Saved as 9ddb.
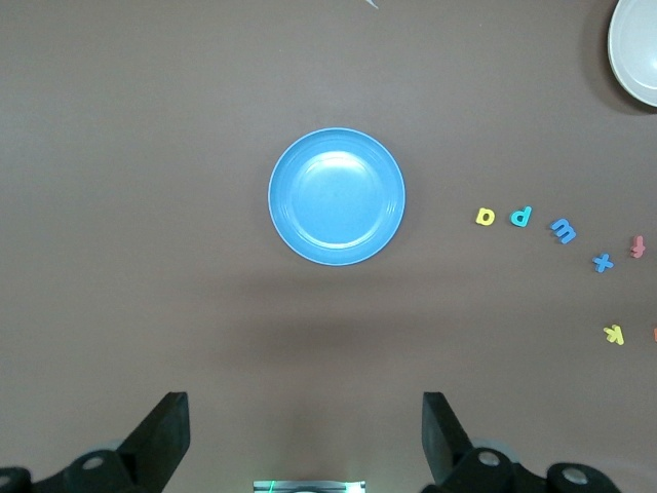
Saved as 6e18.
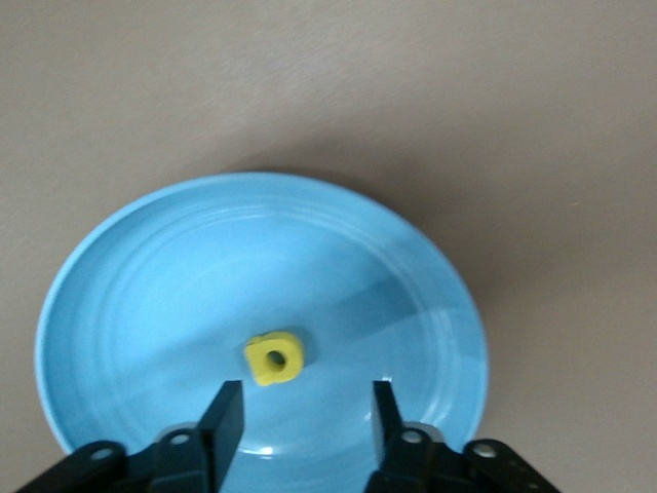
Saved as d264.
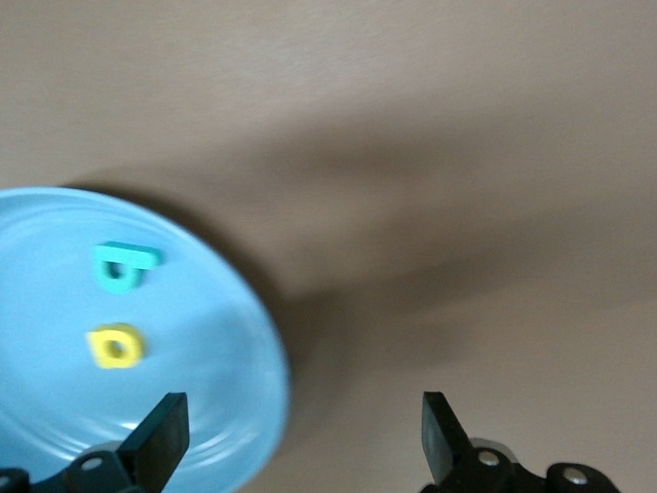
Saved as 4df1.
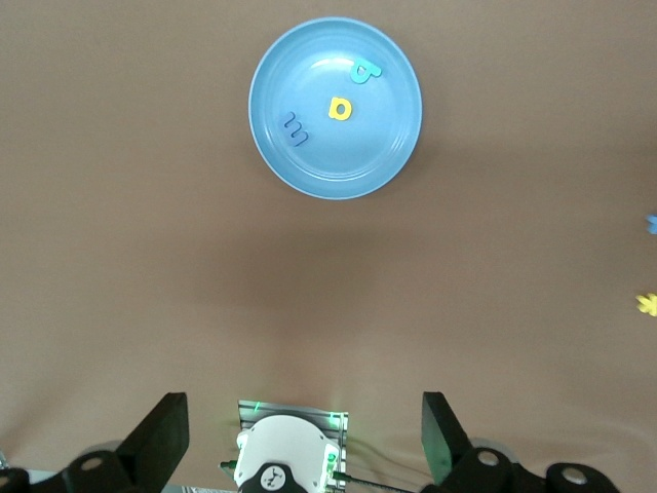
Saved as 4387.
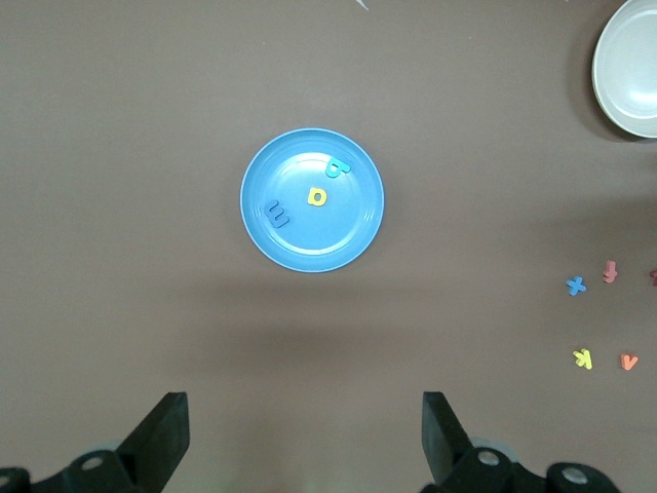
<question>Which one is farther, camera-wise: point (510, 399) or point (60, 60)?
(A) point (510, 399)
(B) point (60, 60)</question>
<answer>A</answer>
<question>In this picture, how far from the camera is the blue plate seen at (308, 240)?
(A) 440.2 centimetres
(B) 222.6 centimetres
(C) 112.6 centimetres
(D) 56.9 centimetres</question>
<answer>D</answer>
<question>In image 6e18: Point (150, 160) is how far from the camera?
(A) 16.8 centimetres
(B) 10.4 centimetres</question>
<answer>A</answer>
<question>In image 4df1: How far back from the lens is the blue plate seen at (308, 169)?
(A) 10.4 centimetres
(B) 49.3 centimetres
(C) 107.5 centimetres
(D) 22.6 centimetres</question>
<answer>B</answer>
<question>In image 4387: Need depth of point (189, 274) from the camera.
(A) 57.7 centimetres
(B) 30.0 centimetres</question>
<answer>A</answer>
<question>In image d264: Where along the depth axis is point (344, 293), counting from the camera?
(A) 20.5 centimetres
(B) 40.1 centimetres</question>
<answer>A</answer>
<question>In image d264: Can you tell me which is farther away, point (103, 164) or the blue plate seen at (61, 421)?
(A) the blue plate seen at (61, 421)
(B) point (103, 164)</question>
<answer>A</answer>
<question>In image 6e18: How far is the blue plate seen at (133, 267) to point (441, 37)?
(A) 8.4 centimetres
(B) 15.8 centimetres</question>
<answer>B</answer>
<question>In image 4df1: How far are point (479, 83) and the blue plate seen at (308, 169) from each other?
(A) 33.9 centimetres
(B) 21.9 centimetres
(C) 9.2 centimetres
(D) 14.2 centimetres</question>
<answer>B</answer>
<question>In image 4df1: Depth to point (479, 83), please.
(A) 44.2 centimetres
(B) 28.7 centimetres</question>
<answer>A</answer>
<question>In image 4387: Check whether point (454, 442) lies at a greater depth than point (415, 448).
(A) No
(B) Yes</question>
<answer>A</answer>
